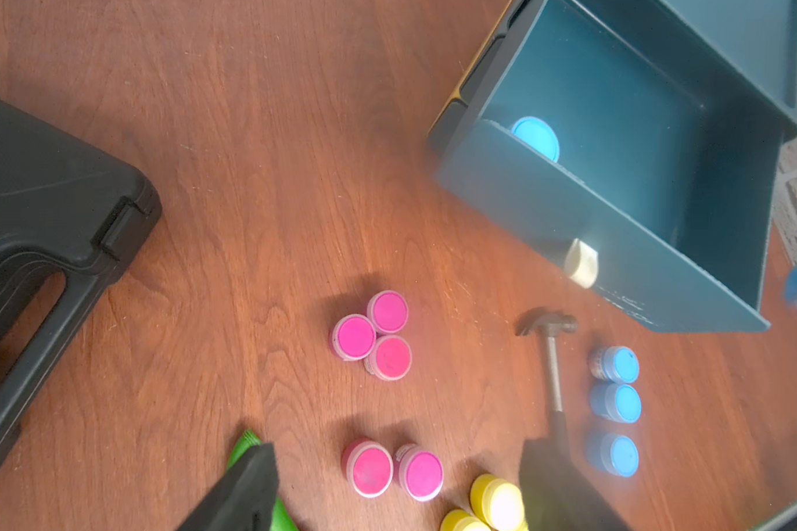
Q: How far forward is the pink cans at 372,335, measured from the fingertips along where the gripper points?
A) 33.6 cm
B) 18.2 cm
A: B) 18.2 cm
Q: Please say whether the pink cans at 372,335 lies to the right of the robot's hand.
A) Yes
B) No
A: B) No
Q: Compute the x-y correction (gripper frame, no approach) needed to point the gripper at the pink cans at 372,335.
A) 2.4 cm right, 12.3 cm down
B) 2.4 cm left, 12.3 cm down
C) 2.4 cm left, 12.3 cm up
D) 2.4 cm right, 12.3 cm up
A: B) 2.4 cm left, 12.3 cm down
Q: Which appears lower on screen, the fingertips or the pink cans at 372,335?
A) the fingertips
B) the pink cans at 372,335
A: A) the fingertips
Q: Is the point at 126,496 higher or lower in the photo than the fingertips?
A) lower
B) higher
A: A) lower
